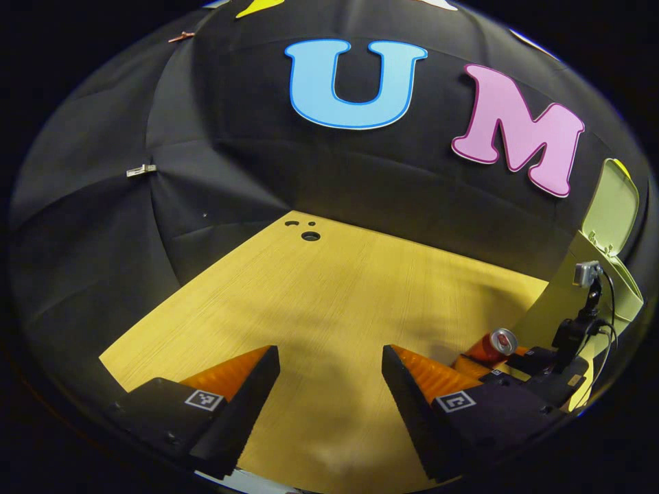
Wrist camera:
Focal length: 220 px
Assess if point (188, 154) is at a larger distance from the camera than point (421, 318). Write 1 for yes and 0 for no.

1

Find a can and give the pixel.

(493, 345)

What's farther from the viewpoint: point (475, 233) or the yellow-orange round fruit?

Not visible.

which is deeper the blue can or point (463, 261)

Not in the image.

